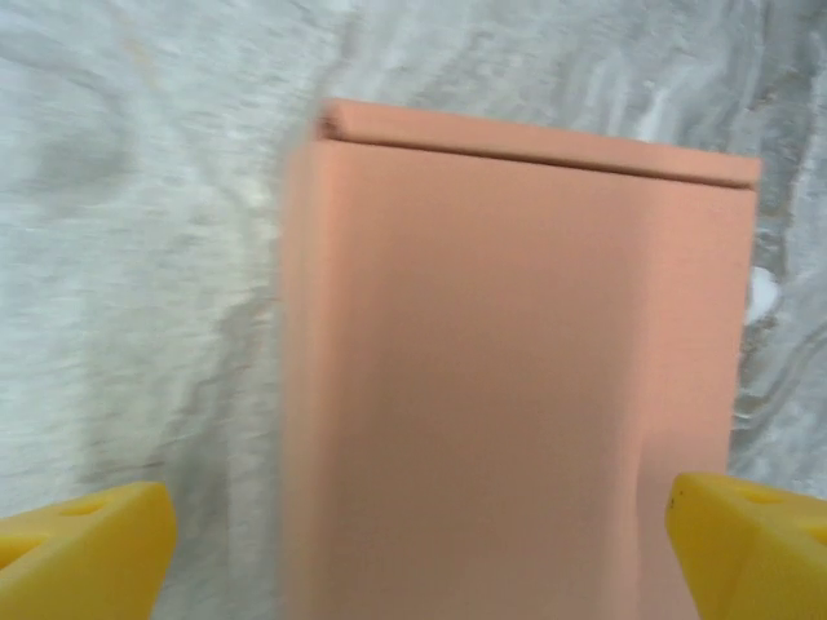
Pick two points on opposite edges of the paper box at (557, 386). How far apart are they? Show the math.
Real size ~ 10.6 cm
Edges: (284, 356), (731, 405)
Size in pixels = sqrt((731 - 284)**2 + (405 - 356)**2) = 450 px
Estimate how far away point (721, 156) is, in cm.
10.8
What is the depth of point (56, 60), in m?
0.10
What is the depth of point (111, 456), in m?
0.11
